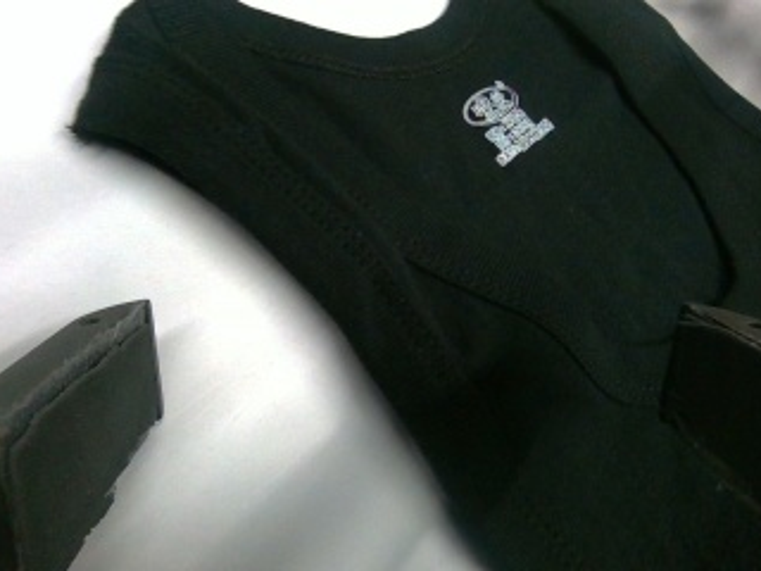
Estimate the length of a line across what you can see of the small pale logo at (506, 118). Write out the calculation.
Real size ≈ 2.3 cm
Edges: (485, 88), (528, 148)
Size in pixels = √((528 - 485)² + (148 - 88)²) = 74 px
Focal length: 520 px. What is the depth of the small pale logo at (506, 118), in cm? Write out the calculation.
Distance = focal length · real size / size in pixels = 520 · 2.3 / 74 = 16.2 cm
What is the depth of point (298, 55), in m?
0.14
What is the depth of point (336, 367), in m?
0.11
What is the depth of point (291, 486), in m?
0.10
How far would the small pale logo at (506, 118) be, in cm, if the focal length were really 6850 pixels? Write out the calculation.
Distance = focal length · real size / size in pixels = 6850 · 2.3 / 74 = 212.9 cm
